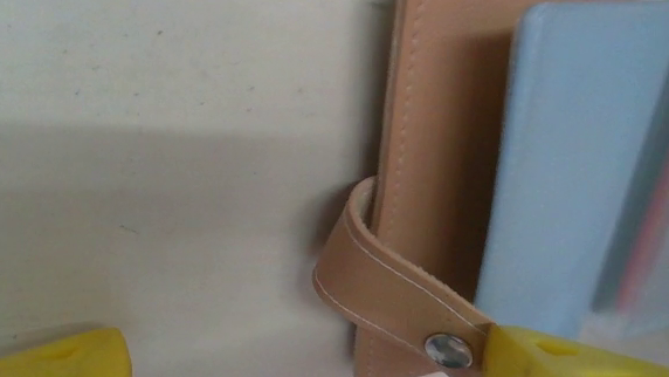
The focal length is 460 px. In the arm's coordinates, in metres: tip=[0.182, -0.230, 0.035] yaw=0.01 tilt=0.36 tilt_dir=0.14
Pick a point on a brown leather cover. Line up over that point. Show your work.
Brown leather cover: at (459, 13)
Going straight down, the gripper lands at: (276, 295)
Error right in the image ≈ 0.040 m
Error up in the image ≈ 0.063 m
Image right, in the arm's axes = (cos(yaw), sin(yaw)) = (cos(0.01), sin(0.01)) = (1.000, 0.010)
Image up, in the arm's axes = (-sin(yaw), cos(yaw)) = (-0.010, 1.000)
Move = error right × image right + error up × image up = 0.040 × (1.000, 0.010) + 0.063 × (-0.010, 1.000) = (0.039, 0.063) m
New position = tip + move = (0.182, -0.230) + (0.039, 0.063) = (0.221, -0.167) m
Length of the move = √(0.039² + 0.063²) = 0.074 m
Lined up to begin with (within 0.02 m)? 0.074 ≥ 0.02, so no
